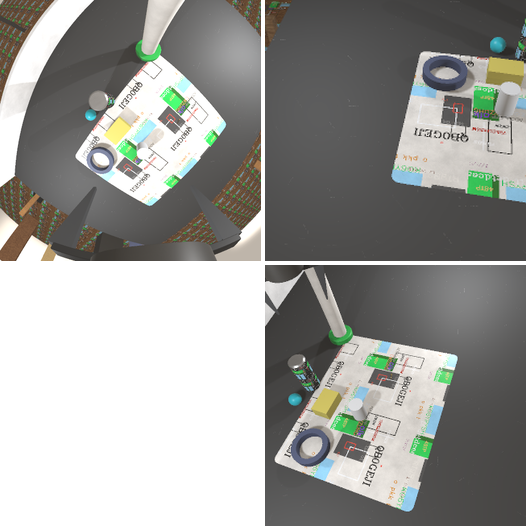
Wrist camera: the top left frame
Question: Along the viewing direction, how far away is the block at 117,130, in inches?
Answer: 17.1 inches

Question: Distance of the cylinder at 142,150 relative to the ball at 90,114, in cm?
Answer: 21.1 centimetres

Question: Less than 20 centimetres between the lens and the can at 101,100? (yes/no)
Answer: No

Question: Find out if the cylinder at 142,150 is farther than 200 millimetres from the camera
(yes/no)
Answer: Yes

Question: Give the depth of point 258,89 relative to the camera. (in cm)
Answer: 41.0 centimetres

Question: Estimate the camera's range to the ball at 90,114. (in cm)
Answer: 42.3 centimetres

